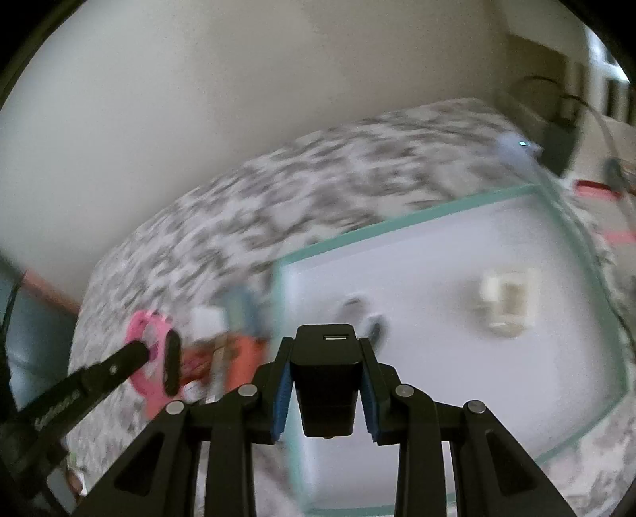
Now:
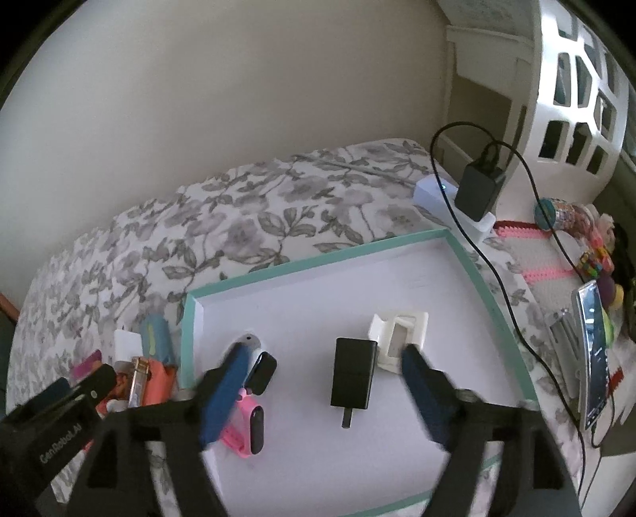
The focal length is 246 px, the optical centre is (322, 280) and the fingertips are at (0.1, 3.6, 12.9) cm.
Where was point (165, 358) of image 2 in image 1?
[254, 332]
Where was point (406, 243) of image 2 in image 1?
[501, 198]
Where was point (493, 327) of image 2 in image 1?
[587, 288]
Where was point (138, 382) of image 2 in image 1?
[221, 360]
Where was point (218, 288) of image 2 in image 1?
[312, 251]
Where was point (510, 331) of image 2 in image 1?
[603, 293]
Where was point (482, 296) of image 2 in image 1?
[576, 255]
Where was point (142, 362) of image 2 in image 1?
[225, 339]
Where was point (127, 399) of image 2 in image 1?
[208, 381]
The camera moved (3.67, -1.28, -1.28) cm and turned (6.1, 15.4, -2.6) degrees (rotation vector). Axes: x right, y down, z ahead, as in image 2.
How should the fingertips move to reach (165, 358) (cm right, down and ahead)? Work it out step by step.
Match in image 1: (254, 332)
Lens distortion: too large to triangulate
Depth by eye ~ 20.7 cm
Right of the camera ~ -16.3 cm
Down from the camera ~ 8.1 cm
Offset = (right, down, depth) - fingertips = (-16.3, 8.1, 20.7) - (0.1, 3.6, 12.9) = (-16.4, 4.5, 7.8) cm
Between the fingers? no
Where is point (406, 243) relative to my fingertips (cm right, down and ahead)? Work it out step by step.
Match in image 1: (501, 198)
Lens distortion: too large to triangulate
Depth by eye ~ 24.8 cm
Right of the camera ~ 8.9 cm
Down from the camera ~ -4.0 cm
Offset = (right, down, depth) - fingertips = (8.9, -4.0, 24.8) - (0.1, 3.6, 12.9) = (8.8, -7.6, 11.9) cm
Between the fingers? no
